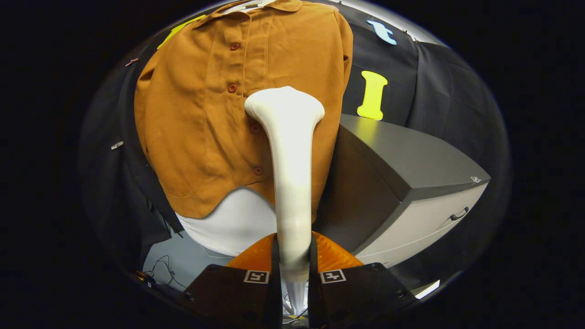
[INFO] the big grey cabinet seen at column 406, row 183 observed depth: 3.3 in
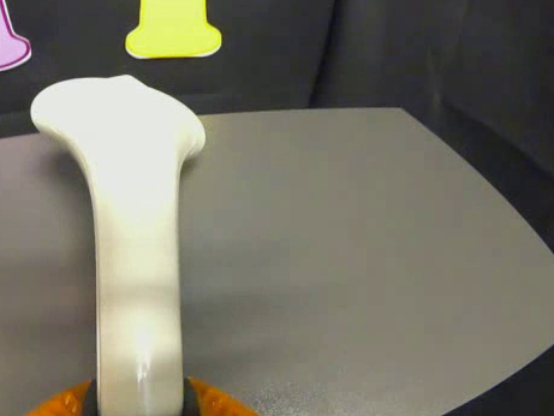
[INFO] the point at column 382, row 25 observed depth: 25.7 in
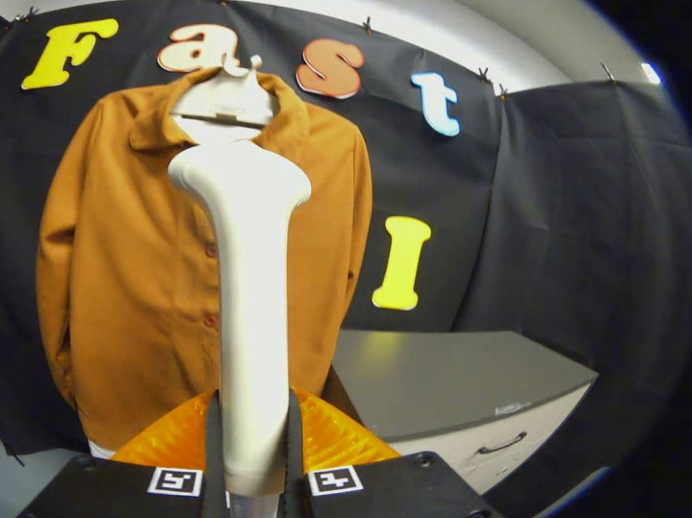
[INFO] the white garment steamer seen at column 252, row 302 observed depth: 4.6 in
